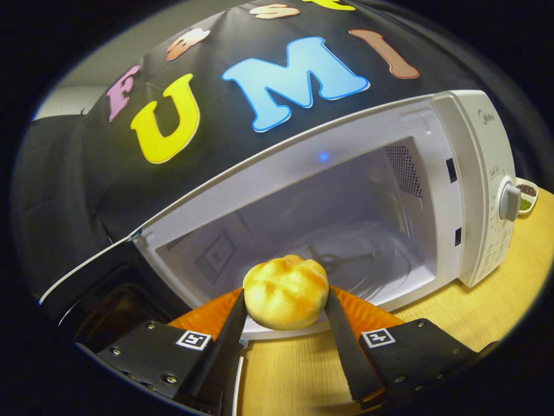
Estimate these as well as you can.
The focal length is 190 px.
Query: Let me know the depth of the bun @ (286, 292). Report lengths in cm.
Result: 11.3 cm
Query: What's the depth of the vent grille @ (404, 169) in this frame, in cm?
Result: 15.4 cm
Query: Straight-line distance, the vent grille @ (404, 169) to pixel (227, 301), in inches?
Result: 8.1 in
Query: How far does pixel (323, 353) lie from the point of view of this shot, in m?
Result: 0.158 m
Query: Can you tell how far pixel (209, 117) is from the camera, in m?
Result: 0.445 m
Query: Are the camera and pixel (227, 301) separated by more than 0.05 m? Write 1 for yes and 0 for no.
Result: 1
